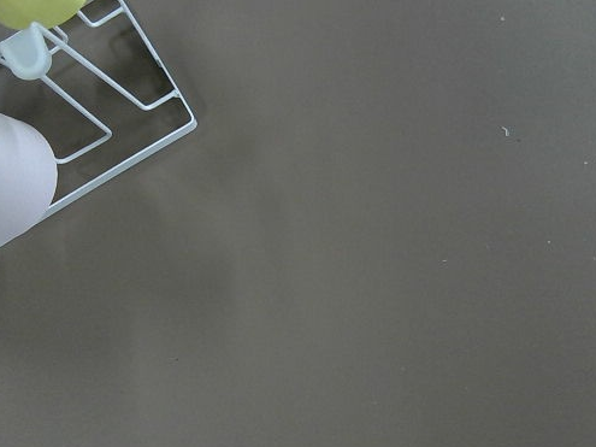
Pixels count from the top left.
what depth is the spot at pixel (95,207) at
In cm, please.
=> 39.8
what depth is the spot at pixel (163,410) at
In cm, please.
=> 38.3
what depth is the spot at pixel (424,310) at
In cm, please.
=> 39.3
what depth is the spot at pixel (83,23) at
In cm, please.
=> 41.0
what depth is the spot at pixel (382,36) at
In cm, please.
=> 41.5
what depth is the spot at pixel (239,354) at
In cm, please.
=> 38.8
